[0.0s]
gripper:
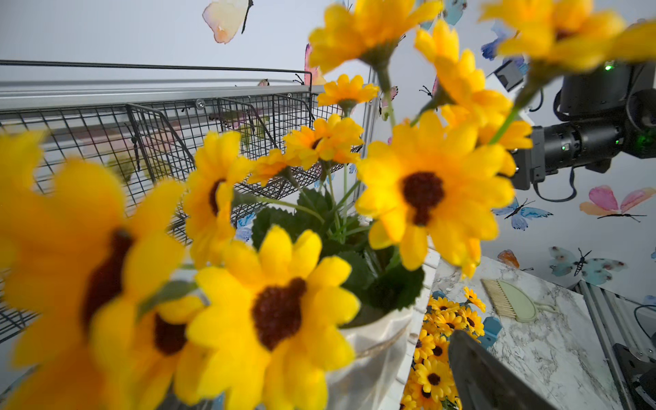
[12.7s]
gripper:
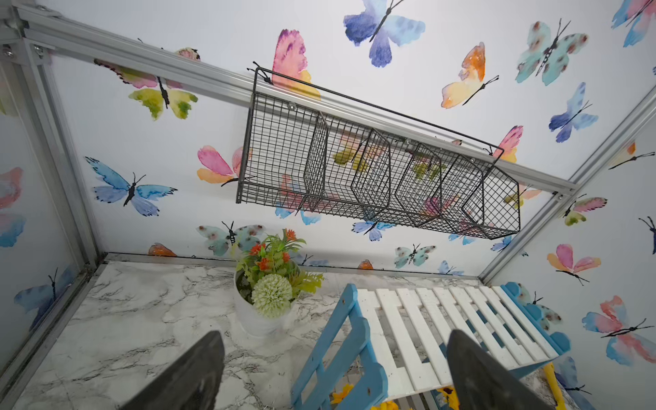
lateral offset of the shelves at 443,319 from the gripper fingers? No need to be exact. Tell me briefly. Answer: Close to 5 inches to the right.
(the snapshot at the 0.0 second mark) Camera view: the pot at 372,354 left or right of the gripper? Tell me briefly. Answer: right
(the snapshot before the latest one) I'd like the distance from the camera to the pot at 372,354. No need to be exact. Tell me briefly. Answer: I'd estimate 4 inches.
